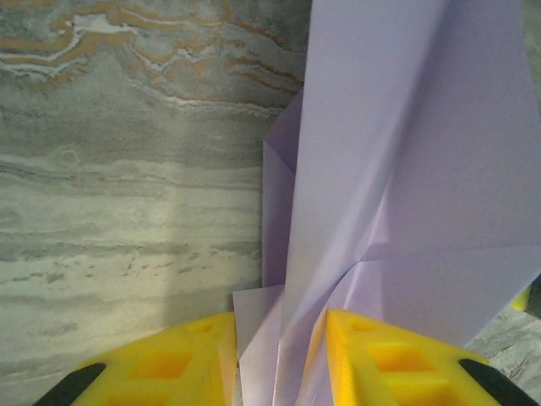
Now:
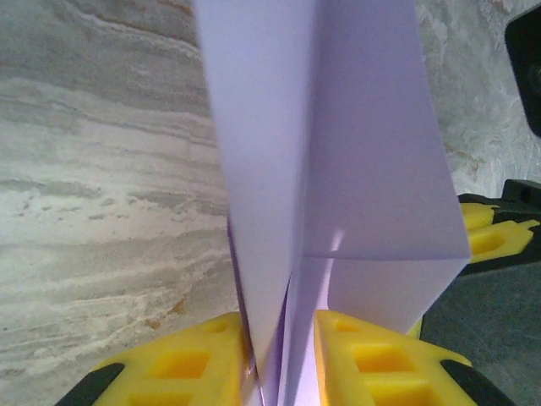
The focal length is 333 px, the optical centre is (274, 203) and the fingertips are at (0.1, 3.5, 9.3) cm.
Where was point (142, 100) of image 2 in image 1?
[218, 161]
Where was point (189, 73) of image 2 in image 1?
[258, 130]
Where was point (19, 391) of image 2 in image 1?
out of view
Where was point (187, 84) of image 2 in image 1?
[256, 141]
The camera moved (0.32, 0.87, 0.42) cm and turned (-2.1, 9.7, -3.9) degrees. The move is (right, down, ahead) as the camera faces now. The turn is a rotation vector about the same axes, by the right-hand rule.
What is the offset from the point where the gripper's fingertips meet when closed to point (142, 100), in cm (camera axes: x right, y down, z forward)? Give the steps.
In image 1: (218, 161)
Lens distortion: small
Corrected for the turn = (218, 161) rotated by (2.1, -9.7, 3.9) degrees = (161, 141)
Disparity in y = 141 - 100 = 41 px
Pixels from centre = 141 - 203 = -62 px
Depth = (focal length × move down - pixels from centre × move ahead) / disparity = (333 × 0.87 - (-62) × 0.42) / 41 = (289.71 - (-26.04)) / 41 = 315.75 / 41 = 7.7 cm
Right of the camera = (x - centre x) × depth / focal length = (142 - 274) × 7.7 / 333 = -3.1 cm
Down from the camera = (y - centre y) × depth / focal length = (100 - 203) × 7.7 / 333 = -2.4 cm
Offset = (right, down, depth) - fingertips = (-3.1, -2.4, 7.7) - (0.1, 3.5, 9.3) = (-3.2, -5.9, -1.6) cm
Between the fingers? no
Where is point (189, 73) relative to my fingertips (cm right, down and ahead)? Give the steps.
In image 1: (258, 130)
Lens distortion: small
Corrected for the turn = (258, 130) rotated by (2.1, -9.7, 3.9) degrees = (206, 112)
Disparity in y = 112 - 73 = 39 px
Pixels from centre = 112 - 203 = -91 px
Depth = (focal length × move down - pixels from centre × move ahead) / disparity = (333 × 0.87 - (-91) × 0.42) / 39 = (289.71 - (-38.22)) / 39 = 327.93 / 39 = 8.4 cm
Right of the camera = (x - centre x) × depth / focal length = (189 - 274) × 8.4 / 333 = -2.1 cm
Down from the camera = (y - centre y) × depth / focal length = (73 - 203) × 8.4 / 333 = -3.3 cm
Offset = (right, down, depth) - fingertips = (-2.1, -3.3, 8.4) - (0.1, 3.5, 9.3) = (-2.2, -6.8, -0.9) cm
Between the fingers? no
